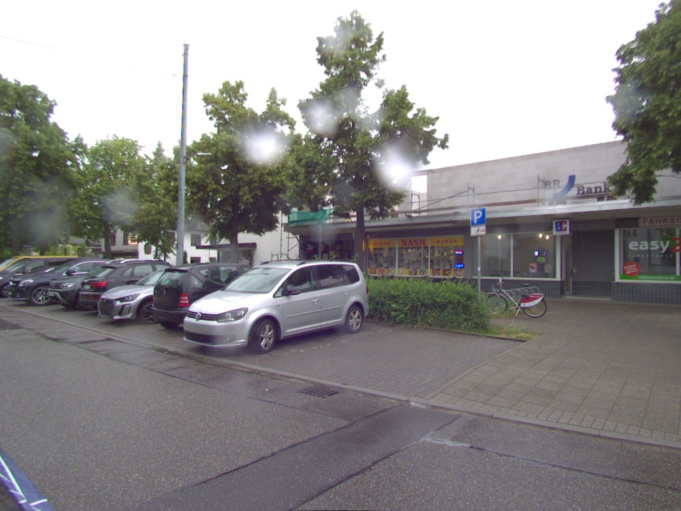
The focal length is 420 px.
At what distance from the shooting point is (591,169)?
57.0 feet

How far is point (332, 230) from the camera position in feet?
82.8

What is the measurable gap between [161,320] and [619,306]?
15007 mm

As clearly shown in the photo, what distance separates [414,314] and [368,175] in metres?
7.09

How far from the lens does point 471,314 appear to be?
10.0 metres

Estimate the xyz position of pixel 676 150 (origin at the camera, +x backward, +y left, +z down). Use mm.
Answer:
(-10160, -8045, -2440)

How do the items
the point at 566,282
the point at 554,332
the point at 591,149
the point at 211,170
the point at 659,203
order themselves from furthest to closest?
the point at 211,170
the point at 566,282
the point at 591,149
the point at 659,203
the point at 554,332

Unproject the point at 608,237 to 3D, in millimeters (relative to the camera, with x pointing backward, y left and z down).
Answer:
(-18572, -11722, -744)

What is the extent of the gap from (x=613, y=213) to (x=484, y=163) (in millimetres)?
5962

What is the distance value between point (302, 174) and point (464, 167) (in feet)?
29.9

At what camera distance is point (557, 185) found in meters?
17.6

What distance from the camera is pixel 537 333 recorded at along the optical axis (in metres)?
9.50

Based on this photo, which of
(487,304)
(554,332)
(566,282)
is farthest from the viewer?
(566,282)

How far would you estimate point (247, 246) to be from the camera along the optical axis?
36389mm

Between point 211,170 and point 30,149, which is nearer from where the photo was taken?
point 211,170

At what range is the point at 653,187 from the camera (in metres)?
12.7

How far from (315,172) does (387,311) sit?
6.94 meters

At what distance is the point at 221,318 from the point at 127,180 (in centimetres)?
3232

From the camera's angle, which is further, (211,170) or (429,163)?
(211,170)

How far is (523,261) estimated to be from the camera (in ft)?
64.4

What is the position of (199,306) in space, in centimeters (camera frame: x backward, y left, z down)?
(-772, 256, 90)

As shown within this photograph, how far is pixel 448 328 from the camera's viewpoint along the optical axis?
9924 mm

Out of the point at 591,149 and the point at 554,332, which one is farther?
the point at 591,149
